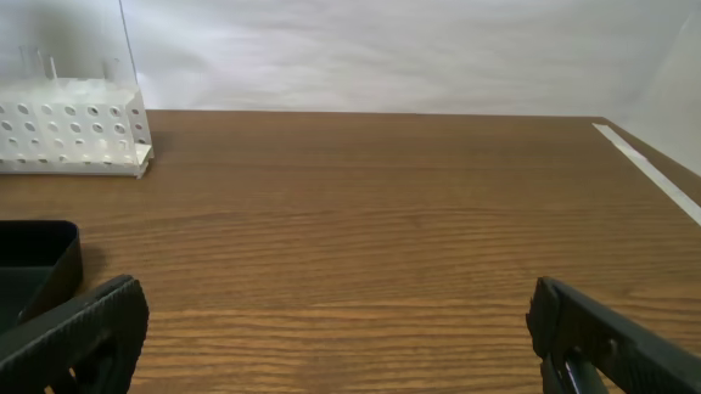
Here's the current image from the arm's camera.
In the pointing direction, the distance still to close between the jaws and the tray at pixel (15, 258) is 6.8 in.
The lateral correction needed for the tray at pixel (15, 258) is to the left.
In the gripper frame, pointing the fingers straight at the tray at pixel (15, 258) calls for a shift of 10.3 in left and 5.3 in down.
